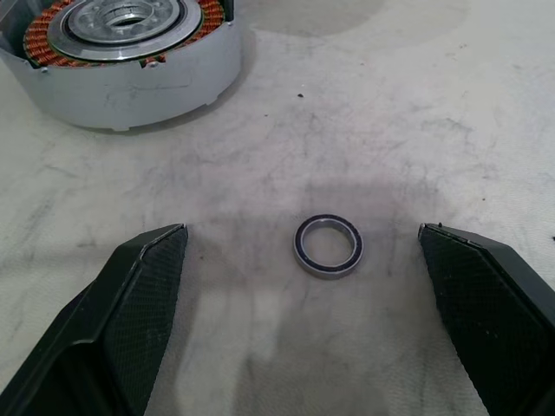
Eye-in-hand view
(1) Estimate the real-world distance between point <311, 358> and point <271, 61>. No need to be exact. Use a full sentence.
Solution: As the crow flies, point <311, 358> to point <271, 61> is 0.13 metres.
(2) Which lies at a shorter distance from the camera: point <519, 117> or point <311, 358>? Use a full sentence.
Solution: Of point <311, 358> and point <519, 117>, the one nearer the lens is point <311, 358>.
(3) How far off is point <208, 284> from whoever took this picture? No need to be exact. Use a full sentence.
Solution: The camera sees point <208, 284> at a depth of 0.10 metres.
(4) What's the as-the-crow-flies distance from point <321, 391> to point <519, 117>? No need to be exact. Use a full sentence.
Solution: Taking depth into account, point <321, 391> and point <519, 117> are 0.13 metres apart.
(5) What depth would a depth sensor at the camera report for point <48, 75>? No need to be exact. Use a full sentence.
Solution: The camera sees point <48, 75> at a depth of 0.11 metres.
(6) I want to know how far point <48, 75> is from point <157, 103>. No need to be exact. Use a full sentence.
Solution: A straight line from point <48, 75> to point <157, 103> would be 0.04 metres long.
